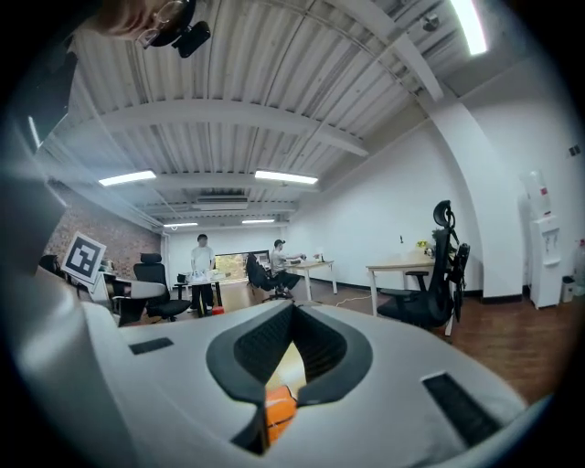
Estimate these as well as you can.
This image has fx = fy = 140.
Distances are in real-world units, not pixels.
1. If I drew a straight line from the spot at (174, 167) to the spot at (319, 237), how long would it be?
4.0 m.
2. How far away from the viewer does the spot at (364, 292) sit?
2.6 m.
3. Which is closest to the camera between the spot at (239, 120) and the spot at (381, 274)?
The spot at (239, 120).
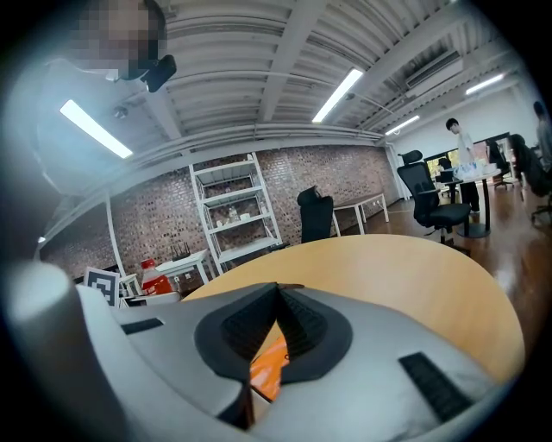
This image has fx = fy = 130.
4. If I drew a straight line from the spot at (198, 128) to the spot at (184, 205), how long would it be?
1.5 m.
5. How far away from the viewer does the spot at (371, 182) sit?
3.7 m.
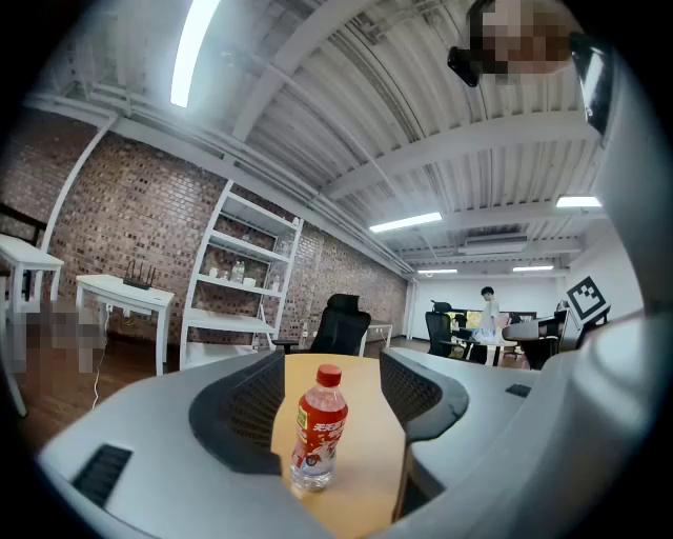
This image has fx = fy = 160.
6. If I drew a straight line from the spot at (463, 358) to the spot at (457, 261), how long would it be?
4.1 m.
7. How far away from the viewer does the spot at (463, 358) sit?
1.4 m.
